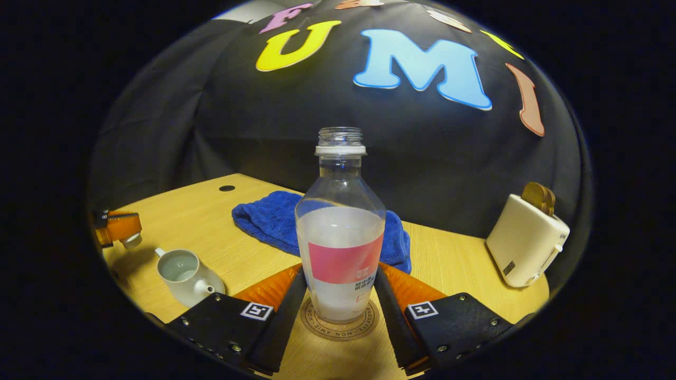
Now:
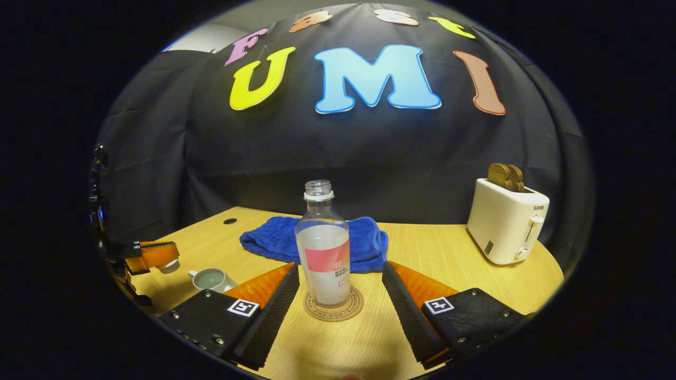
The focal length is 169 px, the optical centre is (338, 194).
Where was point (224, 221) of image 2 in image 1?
[219, 188]
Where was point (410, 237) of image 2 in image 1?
[430, 243]
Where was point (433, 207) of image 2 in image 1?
[457, 214]
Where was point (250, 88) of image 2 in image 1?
[282, 52]
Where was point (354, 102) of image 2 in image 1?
[399, 81]
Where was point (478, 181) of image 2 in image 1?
[511, 197]
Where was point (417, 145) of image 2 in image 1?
[458, 143]
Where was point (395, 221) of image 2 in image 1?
[417, 222]
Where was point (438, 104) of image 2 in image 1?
[488, 107]
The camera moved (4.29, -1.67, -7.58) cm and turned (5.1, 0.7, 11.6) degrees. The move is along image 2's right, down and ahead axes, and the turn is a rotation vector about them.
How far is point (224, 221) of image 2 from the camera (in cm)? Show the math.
Same point in image 1: (219, 188)
Lens distortion: too large to triangulate
Estimated depth ≈ 57.2 cm
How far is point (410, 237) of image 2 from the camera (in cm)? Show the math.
Same point in image 1: (430, 243)
Lens distortion: too large to triangulate
Estimated depth ≈ 40.8 cm
